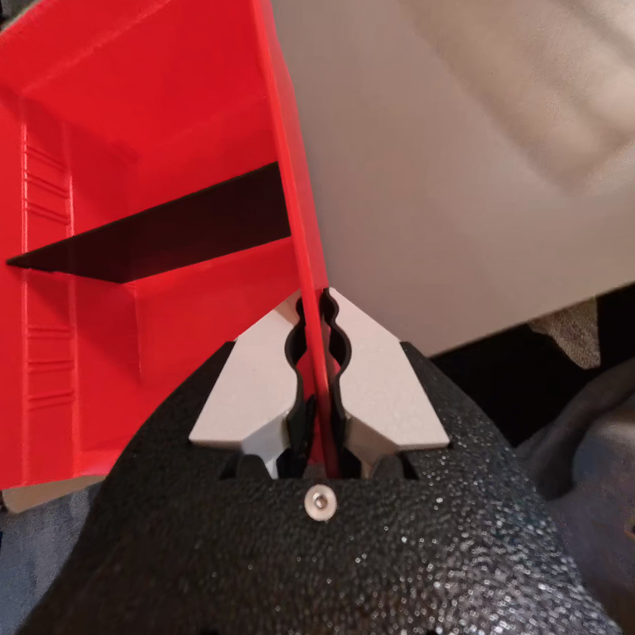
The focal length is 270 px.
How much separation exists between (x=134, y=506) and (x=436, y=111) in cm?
27.7

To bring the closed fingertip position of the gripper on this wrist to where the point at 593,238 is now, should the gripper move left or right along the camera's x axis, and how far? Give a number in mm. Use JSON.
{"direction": "right", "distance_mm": 167}

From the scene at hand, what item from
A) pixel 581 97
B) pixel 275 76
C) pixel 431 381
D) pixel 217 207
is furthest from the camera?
pixel 581 97

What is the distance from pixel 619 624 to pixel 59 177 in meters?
0.50

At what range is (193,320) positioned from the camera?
0.23m

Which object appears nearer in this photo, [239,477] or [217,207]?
[239,477]

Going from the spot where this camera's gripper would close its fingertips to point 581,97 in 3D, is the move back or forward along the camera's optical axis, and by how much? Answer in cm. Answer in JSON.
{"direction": "forward", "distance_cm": 2.3}

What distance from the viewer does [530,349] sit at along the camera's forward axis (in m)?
0.29

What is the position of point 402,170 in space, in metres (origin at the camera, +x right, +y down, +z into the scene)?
(0.065, -0.113, 0.205)

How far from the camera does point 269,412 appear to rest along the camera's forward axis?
2.78 inches

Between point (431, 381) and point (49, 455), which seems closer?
point (431, 381)

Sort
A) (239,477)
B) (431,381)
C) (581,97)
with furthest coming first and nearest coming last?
(581,97)
(431,381)
(239,477)

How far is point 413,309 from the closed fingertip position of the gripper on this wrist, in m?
0.07

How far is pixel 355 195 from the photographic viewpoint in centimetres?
21.3

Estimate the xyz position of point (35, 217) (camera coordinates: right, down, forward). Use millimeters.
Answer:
(-205, -73, 193)

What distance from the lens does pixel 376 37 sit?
0.758ft

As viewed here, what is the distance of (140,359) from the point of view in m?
0.24

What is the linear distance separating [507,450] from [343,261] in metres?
0.16

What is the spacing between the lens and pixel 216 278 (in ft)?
0.73

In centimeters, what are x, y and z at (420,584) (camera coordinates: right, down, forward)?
(1.6, 4.1, 4.1)

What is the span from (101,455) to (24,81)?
27.5 centimetres

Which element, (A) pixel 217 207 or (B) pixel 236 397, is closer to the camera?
(B) pixel 236 397

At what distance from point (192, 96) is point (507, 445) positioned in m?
0.30

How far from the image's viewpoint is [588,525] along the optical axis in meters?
0.19

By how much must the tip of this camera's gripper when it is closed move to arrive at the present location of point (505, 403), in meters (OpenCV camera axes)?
(0.200, 0.107, 0.132)

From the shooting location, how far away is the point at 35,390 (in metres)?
0.18

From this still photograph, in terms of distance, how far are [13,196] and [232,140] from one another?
0.16 m
